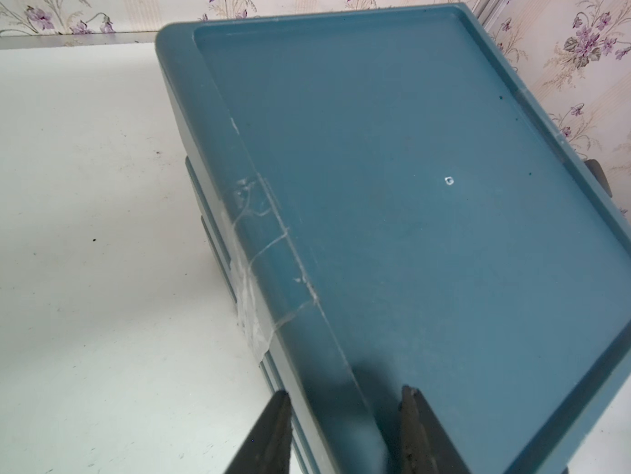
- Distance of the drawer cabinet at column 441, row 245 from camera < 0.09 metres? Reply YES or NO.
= NO
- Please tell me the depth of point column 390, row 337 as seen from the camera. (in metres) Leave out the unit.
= 0.10
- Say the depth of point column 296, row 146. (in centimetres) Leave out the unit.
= 12
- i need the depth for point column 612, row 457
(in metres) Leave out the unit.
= 0.33
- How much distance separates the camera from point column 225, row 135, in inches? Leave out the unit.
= 5
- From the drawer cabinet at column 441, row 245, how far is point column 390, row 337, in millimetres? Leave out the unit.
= 44
